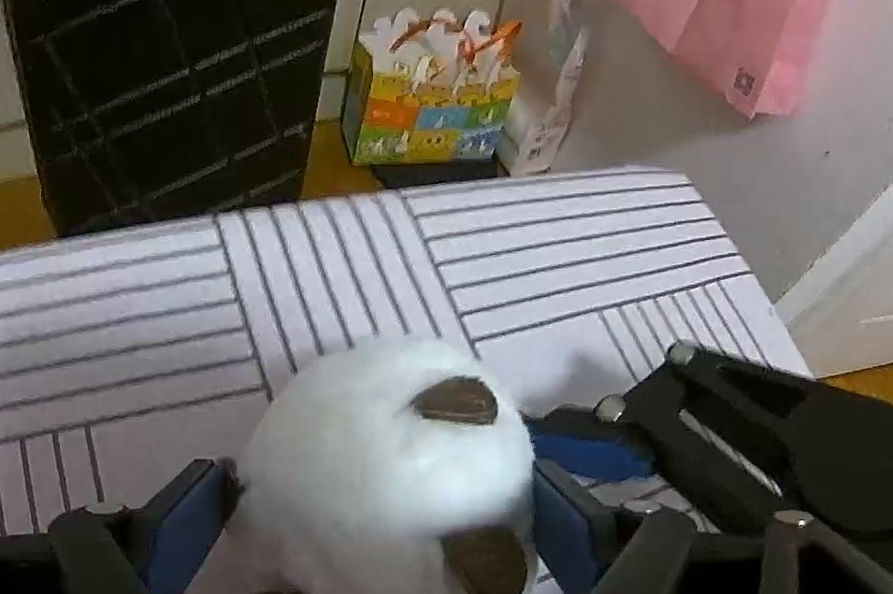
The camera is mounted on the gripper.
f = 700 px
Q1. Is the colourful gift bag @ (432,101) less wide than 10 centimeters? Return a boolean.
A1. False

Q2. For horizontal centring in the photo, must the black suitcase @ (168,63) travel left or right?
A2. Right

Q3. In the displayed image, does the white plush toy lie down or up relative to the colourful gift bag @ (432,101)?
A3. Down

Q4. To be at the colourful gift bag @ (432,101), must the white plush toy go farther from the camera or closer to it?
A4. Farther

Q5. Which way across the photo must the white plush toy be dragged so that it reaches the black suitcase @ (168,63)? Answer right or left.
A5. Left

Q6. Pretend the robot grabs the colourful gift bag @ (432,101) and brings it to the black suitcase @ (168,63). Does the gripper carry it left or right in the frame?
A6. Left

